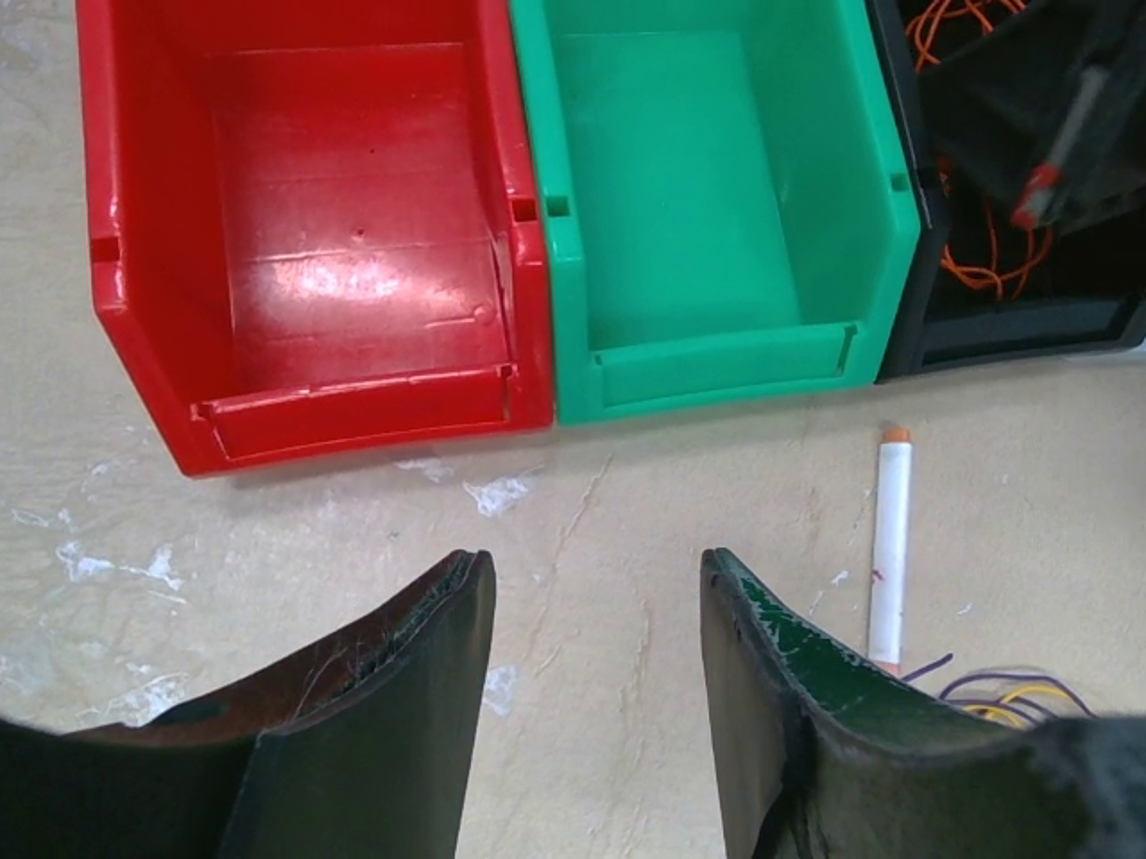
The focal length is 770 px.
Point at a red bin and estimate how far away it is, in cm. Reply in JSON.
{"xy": [319, 267], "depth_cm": 28.9}
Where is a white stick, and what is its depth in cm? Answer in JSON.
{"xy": [894, 455], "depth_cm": 30.9}
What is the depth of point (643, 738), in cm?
28.3
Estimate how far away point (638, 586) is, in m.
0.29
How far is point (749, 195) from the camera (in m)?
0.33
